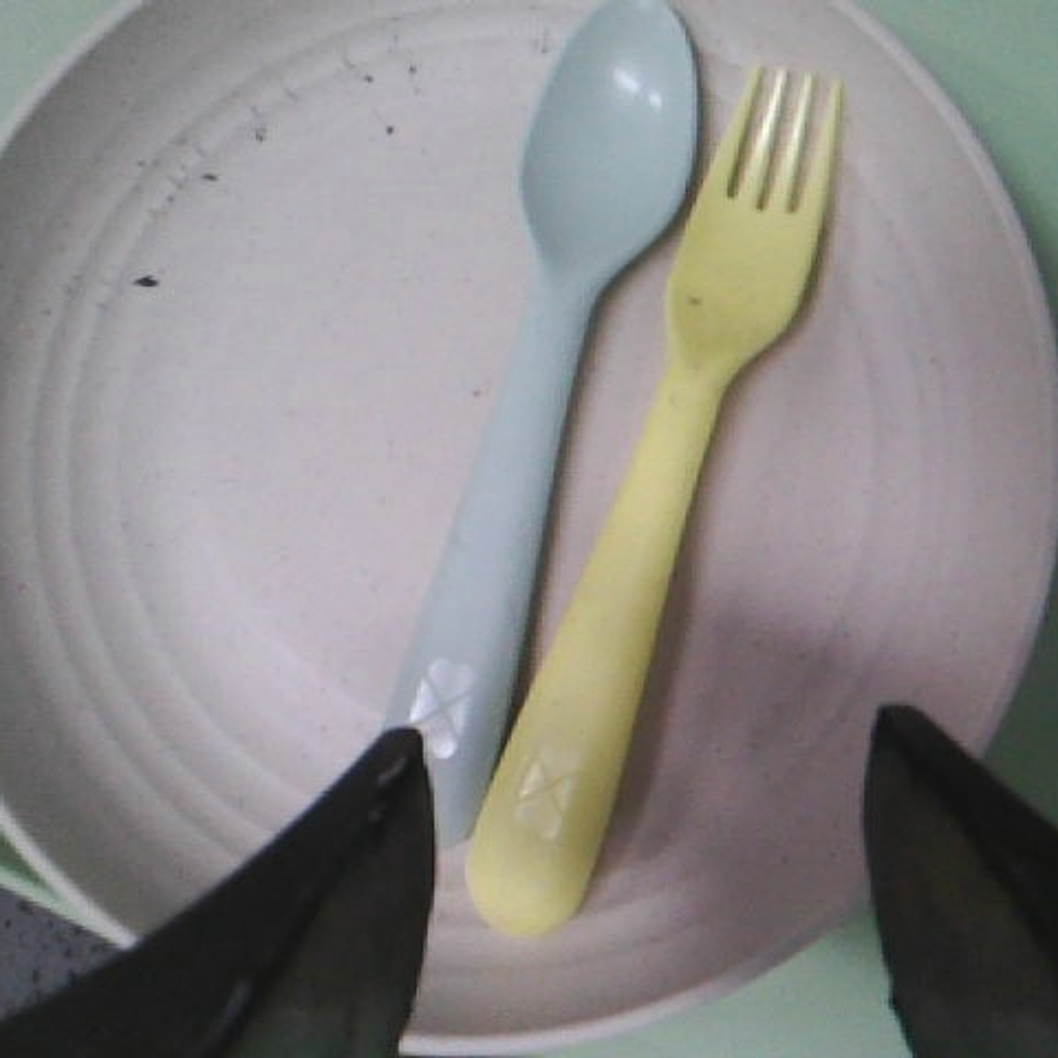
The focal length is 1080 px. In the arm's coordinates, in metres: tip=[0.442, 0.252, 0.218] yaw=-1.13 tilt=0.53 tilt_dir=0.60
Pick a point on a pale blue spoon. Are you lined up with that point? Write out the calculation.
Pale blue spoon: at (609, 155)
Going straight down, the gripper lands at: (709, 750)
Error right in the picture ≈ -0.015 m
Error up in the picture ≈ 0.110 m
Picture right, in the arm's axes = (cos(yaw), sin(yaw)) = (cos(-1.13), sin(-1.13)) = (0.427, -0.904)
Picture up, in the arm's axes = (-sin(yaw), cos(yaw)) = (0.904, 0.427)
Move = error right × picture right + error up × picture up = -0.015 × (0.427, -0.904) + 0.110 × (0.904, 0.427) = (0.093, 0.061) m
Target = tip + move = (0.442, 0.252) + (0.093, 0.061) = (0.535, 0.313) m
Distance to move = √(0.093² + 0.061²) = 0.111 m
Lined up (within 0.02 m)? 0.111 ≥ 0.02, so no
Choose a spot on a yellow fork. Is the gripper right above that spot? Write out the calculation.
Yellow fork: at (750, 241)
Going straight down, the gripper lands at: (709, 750)
Error right in the picture ≈ 0.010 m
Error up in the picture ≈ 0.092 m
Picture right, in the arm's axes = (cos(yaw), sin(yaw)) = (cos(-1.13), sin(-1.13)) = (0.427, -0.904)
Picture up, in the arm's axes = (-sin(yaw), cos(yaw)) = (0.904, 0.427)
Move = error right × picture right + error up × picture up = 0.010 × (0.427, -0.904) + 0.092 × (0.904, 0.427) = (0.087, 0.030) m
Target = tip + move = (0.442, 0.252) + (0.087, 0.030) = (0.529, 0.282) m
Distance to move = √(0.087² + 0.030²) = 0.092 m
Lined up (within 0.02 m)? 0.092 ≥ 0.02, so no
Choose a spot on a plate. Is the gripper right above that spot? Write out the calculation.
Plate: at (236, 270)
Going straight down, the gripper lands at: (709, 750)
Error right in the picture ≈ -0.088 m
Error up in the picture ≈ 0.092 m
Picture right, in the arm's axes = (cos(yaw), sin(yaw)) = (cos(-1.13), sin(-1.13)) = (0.427, -0.904)
Picture up, in the arm's axes = (-sin(yaw), cos(yaw)) = (0.904, 0.427)
Move = error right × picture right + error up × picture up = -0.088 × (0.427, -0.904) + 0.092 × (0.904, 0.427) = (0.046, 0.119) m
Target = tip + move = (0.442, 0.252) + (0.046, 0.119) = (0.488, 0.371) m
Distance to move = √(0.046² + 0.119²) = 0.128 m
Lined up (within 0.02 m)? 0.128 ≥ 0.02, so no
